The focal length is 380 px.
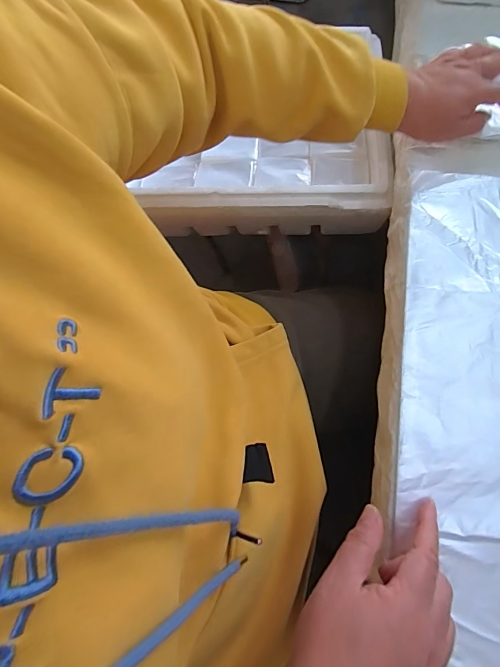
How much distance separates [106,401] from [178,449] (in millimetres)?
62

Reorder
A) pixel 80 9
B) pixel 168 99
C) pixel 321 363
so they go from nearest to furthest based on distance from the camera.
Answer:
pixel 80 9 < pixel 168 99 < pixel 321 363

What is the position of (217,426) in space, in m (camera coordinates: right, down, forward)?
(-0.015, 0.054, 0.292)

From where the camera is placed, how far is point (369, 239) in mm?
954

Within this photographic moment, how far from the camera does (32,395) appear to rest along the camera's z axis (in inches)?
7.10

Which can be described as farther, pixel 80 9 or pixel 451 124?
pixel 451 124

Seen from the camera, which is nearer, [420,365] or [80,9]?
[80,9]

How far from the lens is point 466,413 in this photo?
34.1 cm

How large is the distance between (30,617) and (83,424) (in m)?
0.064

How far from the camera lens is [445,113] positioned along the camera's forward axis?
295 mm

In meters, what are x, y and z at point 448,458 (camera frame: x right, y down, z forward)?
(0.179, 0.102, 0.341)

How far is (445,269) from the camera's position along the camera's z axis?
1.155ft

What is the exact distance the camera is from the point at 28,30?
0.167 meters

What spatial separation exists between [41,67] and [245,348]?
0.275 metres

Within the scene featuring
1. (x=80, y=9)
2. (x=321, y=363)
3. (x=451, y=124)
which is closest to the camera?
(x=80, y=9)

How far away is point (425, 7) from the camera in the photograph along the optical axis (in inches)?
15.60

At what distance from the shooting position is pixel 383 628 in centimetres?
27.4

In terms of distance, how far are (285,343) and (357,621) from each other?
8.39 inches

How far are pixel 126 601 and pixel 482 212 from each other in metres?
0.406

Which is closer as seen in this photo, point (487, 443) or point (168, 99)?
point (168, 99)

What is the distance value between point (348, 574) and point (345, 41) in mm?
412

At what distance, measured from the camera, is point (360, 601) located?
0.951 ft

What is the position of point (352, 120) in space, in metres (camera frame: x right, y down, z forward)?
(0.093, -0.193, 0.291)
